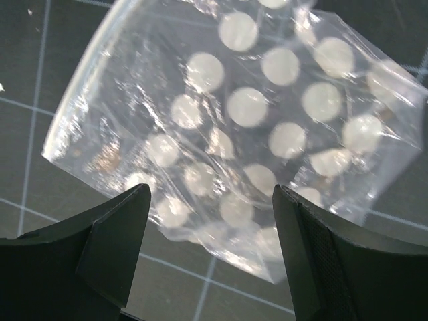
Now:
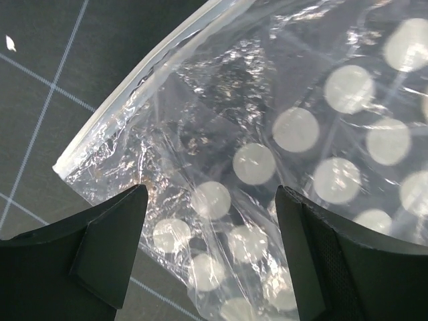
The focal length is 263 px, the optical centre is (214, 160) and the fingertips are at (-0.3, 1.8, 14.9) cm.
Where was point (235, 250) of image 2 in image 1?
[192, 187]
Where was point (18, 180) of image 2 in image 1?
[25, 189]
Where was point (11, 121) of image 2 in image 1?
[11, 144]
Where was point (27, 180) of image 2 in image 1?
[32, 188]
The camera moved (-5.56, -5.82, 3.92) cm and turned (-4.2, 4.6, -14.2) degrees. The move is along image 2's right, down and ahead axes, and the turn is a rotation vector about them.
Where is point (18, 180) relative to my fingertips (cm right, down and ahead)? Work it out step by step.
Match in image 1: (25, 189)
Lens distortion: small
Without the rotation = (25, 189) rotated by (4.2, -4.6, 14.2) degrees = (-8, 118)
Disparity in y = 118 - 180 = -62 px
Pixels from centre = 118 - 160 = -42 px
Depth = (focal length * move down - pixels from centre * move ahead) / disparity = (263 * (-5.82) - (-42) * 3.92) / (-62) = (-1530.66 - (-164.64)) / (-62) = -1366.02 / (-62) = 22.0 cm
Right of the camera ≈ -16.7 cm
Down from the camera ≈ 1.7 cm
Offset = (right, down, depth) - fingertips = (-16.7, 1.7, 22.0) - (-0.3, 1.8, 14.9) = (-16.4, -0.1, 7.1) cm
Between the fingers? no
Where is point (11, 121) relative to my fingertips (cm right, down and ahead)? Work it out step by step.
Match in image 1: (11, 144)
Lens distortion: small
Without the rotation = (11, 144) rotated by (4.2, -4.6, 14.2) degrees = (-14, 67)
Disparity in y = 67 - 121 = -54 px
Pixels from centre = 67 - 160 = -93 px
Depth = (focal length * move down - pixels from centre * move ahead) / disparity = (263 * (-5.82) - (-93) * 3.92) / (-54) = (-1530.66 - (-364.56)) / (-54) = -1166.1 / (-54) = 21.6 cm
Right of the camera ≈ -17.0 cm
Down from the camera ≈ -3.2 cm
Offset = (right, down, depth) - fingertips = (-17.0, -3.2, 21.6) - (-0.3, 1.8, 14.9) = (-16.7, -5.0, 6.7) cm
Between the fingers? no
